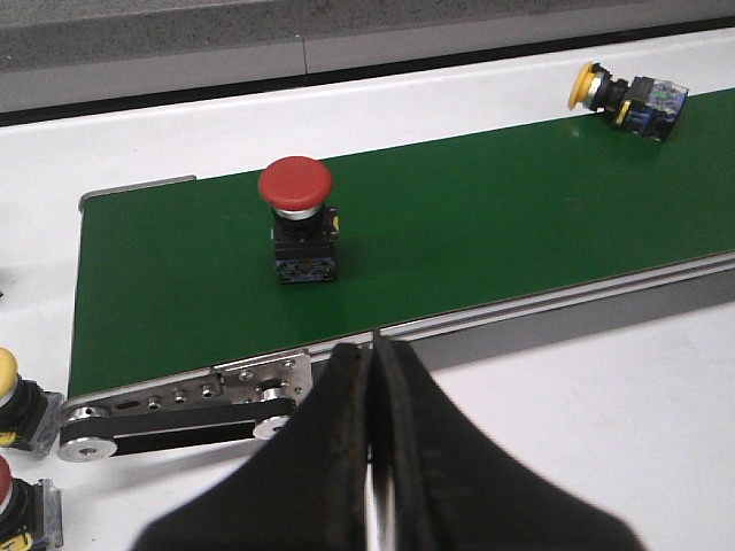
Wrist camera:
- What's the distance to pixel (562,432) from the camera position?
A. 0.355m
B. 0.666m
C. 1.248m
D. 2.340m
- A.
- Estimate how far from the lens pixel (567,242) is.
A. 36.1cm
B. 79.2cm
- A.
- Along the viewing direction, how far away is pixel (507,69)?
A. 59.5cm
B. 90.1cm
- A.
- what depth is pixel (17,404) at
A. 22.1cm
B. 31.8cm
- B.
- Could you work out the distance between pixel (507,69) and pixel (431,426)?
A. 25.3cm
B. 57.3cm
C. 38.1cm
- B.
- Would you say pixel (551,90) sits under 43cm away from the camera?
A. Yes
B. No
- B.
